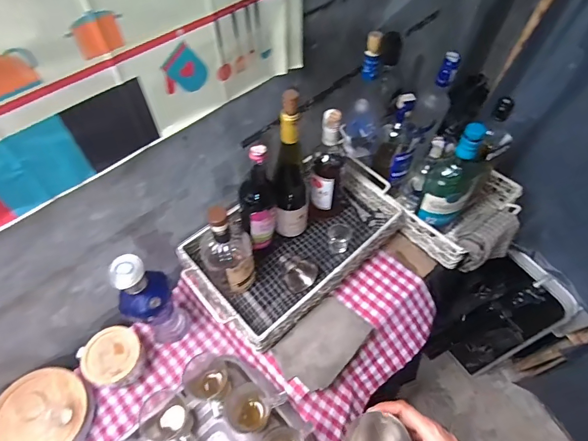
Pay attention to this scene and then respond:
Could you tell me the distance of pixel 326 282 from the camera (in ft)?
2.32

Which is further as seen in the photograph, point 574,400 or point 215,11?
point 574,400

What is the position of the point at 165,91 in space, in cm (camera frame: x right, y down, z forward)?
(-17.7, -17.7, 52.0)

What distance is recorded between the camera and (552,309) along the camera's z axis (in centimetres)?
93.6

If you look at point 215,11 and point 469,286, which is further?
point 469,286

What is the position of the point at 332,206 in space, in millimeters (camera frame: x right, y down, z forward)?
(84, -31, 833)

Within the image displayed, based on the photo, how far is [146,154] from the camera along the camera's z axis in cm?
56.7

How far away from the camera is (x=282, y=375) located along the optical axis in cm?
68.5

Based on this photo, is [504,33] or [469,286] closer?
[469,286]

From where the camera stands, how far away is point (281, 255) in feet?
2.64

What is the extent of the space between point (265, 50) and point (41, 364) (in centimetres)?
67.5

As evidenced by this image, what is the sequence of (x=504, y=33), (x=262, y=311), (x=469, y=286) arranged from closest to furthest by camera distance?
(x=262, y=311) < (x=469, y=286) < (x=504, y=33)

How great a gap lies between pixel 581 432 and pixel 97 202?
1.48 meters

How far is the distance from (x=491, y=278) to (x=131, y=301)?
0.84 meters

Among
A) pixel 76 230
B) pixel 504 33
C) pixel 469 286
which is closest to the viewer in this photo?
pixel 76 230

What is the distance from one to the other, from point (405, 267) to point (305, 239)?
22.1 cm

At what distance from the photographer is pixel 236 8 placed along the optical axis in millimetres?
518

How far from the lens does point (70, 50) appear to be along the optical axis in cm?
41.1

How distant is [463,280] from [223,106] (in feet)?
2.75

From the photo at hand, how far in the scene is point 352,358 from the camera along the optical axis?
715 millimetres

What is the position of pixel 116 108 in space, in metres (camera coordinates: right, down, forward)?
(-0.227, -0.143, 0.482)

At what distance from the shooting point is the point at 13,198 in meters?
0.46

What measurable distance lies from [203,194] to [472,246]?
527mm
